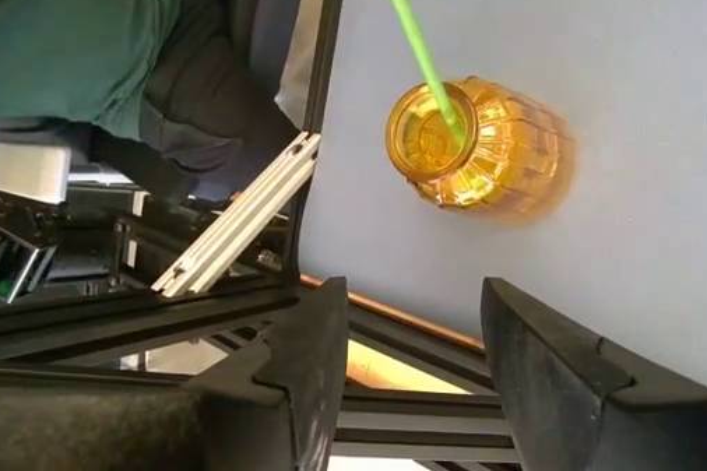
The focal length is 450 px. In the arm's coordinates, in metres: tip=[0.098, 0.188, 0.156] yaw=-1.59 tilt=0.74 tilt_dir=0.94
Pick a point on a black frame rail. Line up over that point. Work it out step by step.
Black frame rail: at (102, 319)
Going straight down, the gripper lands at: (571, 267)
Error right in the picture: about -0.184 m
Error up in the picture: about -0.026 m
Picture right, in the arm's axes = (cos(yaw), sin(yaw)) = (cos(-1.59), sin(-1.59)) = (-0.019, -1.000)
Picture up, in the arm's axes = (-sin(yaw), cos(yaw)) = (1.000, -0.019)
Move = error right * picture right + error up * picture up = -0.184 * (-0.019, -1.000) + (-0.026) * (1.000, -0.019) = (-0.023, 0.184) m
Goal = tip + move = (0.098, 0.188) + (-0.023, 0.184) = (0.075, 0.372) m
Length of the move = sqrt((-0.023)^2 + 0.184^2) = 0.185 m
Lined up before moving (within 0.02 m)? 0.185 >= 0.02, so no
